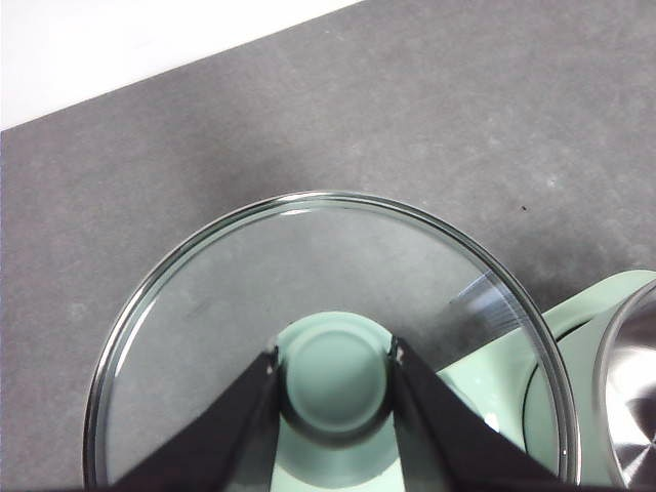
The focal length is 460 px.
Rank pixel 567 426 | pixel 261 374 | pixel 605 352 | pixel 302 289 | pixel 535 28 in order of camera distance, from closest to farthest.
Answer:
pixel 261 374 < pixel 567 426 < pixel 605 352 < pixel 302 289 < pixel 535 28

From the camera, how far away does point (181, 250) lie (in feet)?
0.526

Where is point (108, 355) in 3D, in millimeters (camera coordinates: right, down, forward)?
(-73, 35, 150)

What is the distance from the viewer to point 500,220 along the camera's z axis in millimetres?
400

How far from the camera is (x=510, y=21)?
50.2 cm

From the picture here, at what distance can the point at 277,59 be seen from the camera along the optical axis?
47.1 cm

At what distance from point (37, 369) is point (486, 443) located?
1.185ft

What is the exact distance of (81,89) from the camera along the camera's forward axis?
42.9 centimetres

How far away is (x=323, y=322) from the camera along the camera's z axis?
0.116 meters

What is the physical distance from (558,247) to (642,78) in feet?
0.736

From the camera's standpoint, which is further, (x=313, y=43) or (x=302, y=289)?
(x=313, y=43)

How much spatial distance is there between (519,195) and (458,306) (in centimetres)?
12.5

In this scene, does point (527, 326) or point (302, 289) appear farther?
point (302, 289)

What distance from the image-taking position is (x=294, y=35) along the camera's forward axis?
19.15 inches

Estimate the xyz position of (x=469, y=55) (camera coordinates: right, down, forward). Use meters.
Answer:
(0.137, -0.196, 0.479)

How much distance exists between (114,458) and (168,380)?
0.602 feet

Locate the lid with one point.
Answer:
(328,309)

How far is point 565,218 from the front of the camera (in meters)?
0.402
